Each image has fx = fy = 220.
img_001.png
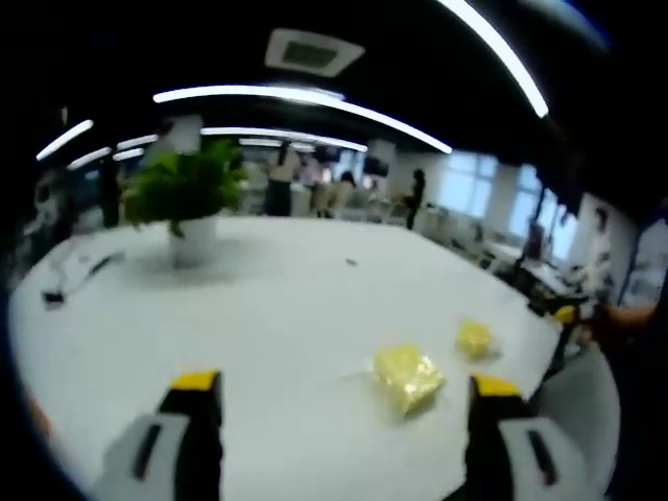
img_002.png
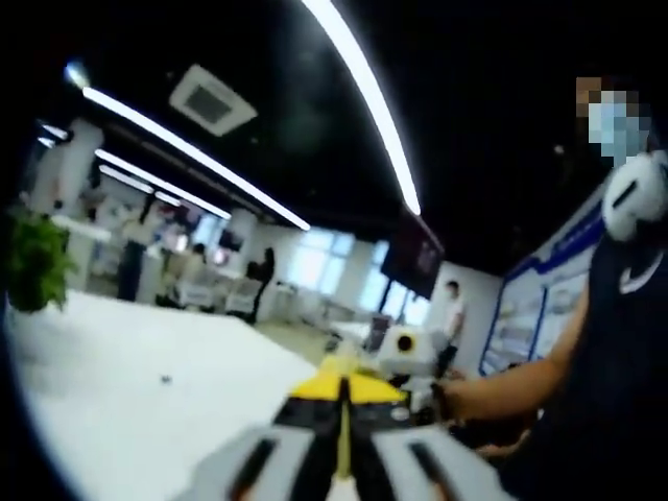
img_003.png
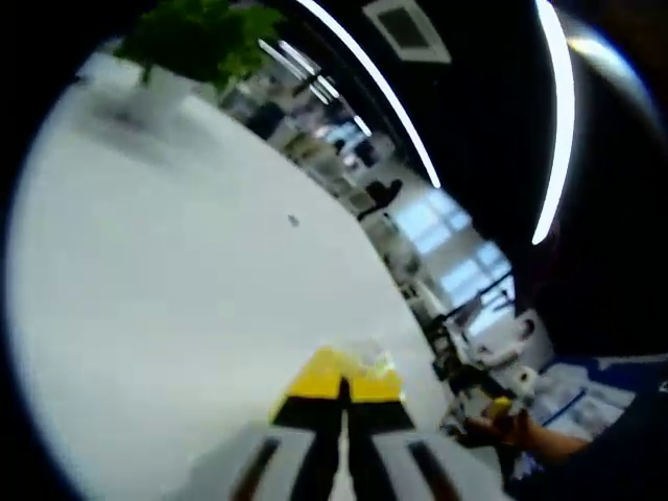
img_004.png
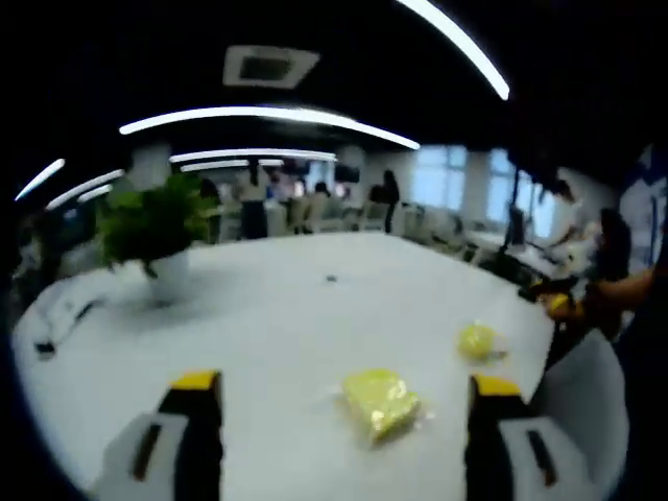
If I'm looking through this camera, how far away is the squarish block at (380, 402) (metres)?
0.222 m

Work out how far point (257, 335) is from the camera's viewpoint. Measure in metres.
0.374 m

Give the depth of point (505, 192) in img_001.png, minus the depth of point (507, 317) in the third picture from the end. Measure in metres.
0.632 m

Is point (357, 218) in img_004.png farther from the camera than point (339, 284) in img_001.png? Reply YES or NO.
YES

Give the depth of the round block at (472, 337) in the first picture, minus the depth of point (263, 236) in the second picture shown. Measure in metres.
-5.617 m

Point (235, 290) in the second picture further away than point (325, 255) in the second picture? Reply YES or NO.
NO

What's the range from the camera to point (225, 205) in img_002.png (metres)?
5.240 m

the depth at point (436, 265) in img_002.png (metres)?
1.260 m

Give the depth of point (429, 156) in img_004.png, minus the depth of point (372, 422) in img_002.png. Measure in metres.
4.397 m

